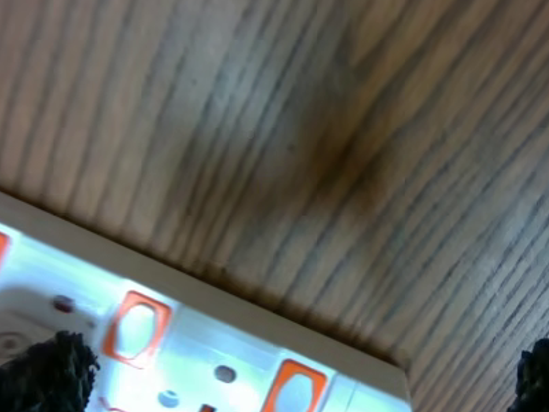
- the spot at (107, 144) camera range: 151 millimetres
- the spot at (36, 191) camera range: 160 millimetres
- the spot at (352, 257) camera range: 151 millimetres
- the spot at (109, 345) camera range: 144 millimetres
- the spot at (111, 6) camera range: 137 millimetres
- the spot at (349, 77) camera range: 134 millimetres
